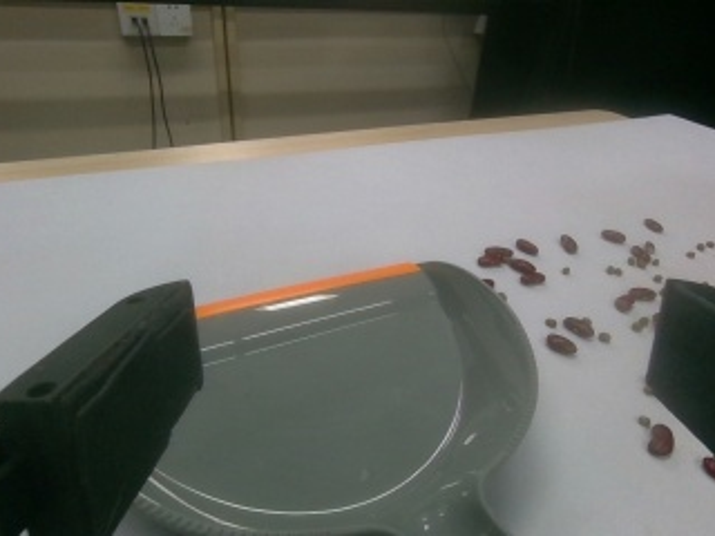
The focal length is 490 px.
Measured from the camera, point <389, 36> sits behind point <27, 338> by 130.7 cm.
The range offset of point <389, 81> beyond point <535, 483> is 143.1 cm.
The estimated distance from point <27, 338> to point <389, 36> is 153.6 cm.
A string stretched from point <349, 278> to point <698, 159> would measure 43.8 cm.
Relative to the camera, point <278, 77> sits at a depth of 145.5 cm.
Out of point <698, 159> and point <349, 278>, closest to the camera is point <349, 278>.
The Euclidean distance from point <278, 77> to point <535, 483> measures 146.7 cm.
